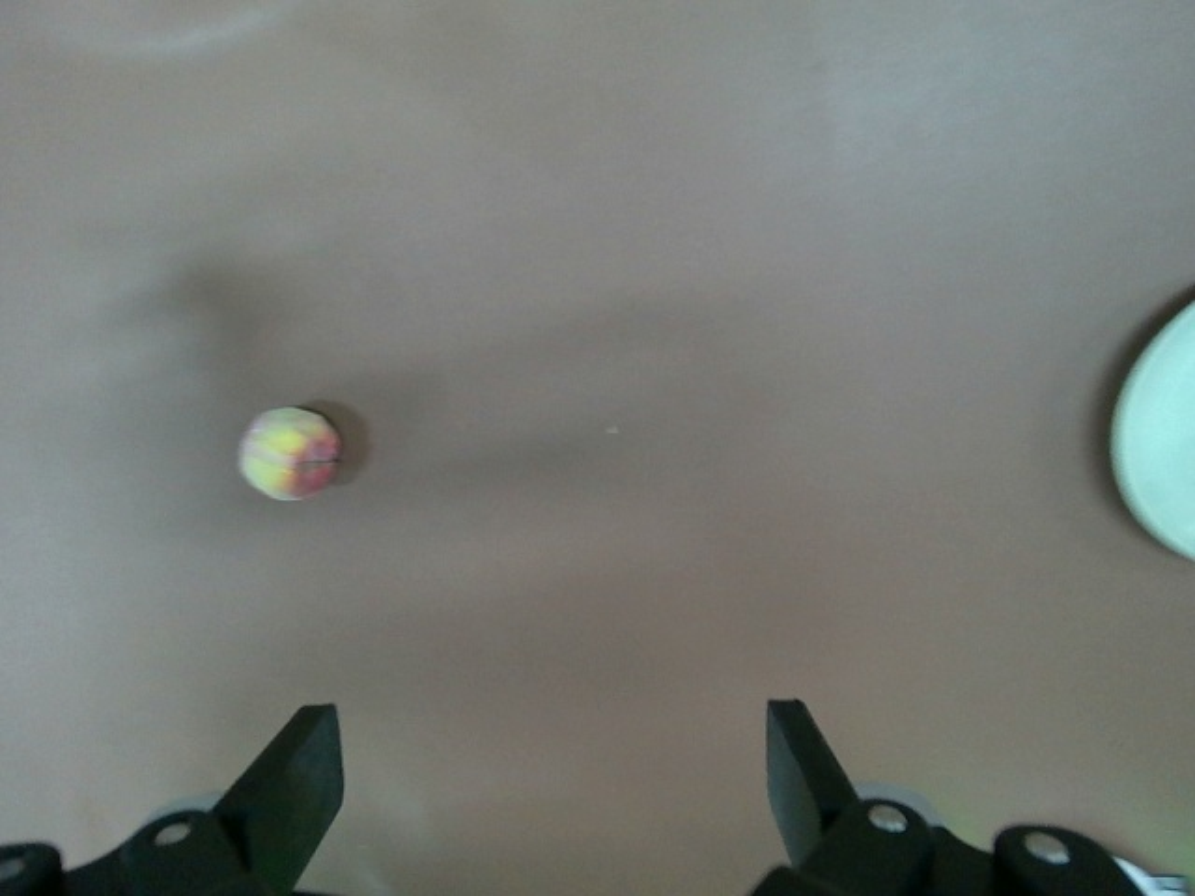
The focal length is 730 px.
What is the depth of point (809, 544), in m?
0.592
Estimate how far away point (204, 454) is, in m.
0.690
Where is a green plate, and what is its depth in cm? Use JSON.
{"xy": [1162, 465], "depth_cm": 50.4}
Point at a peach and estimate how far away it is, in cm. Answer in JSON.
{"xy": [288, 454], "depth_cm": 59.4}
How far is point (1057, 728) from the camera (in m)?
0.597
